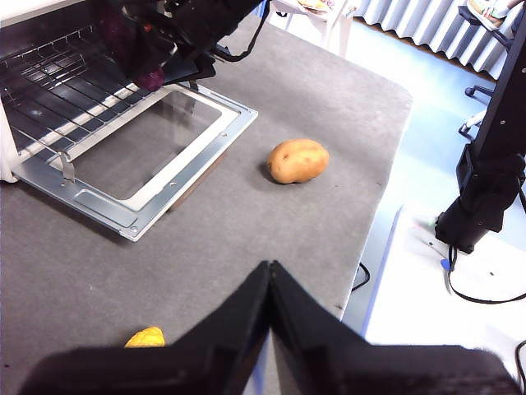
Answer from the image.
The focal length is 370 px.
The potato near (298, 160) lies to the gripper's right.
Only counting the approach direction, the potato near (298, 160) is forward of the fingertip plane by 402 millimetres.
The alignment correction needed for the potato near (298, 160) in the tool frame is 40 millimetres to the right and 62 millimetres down.
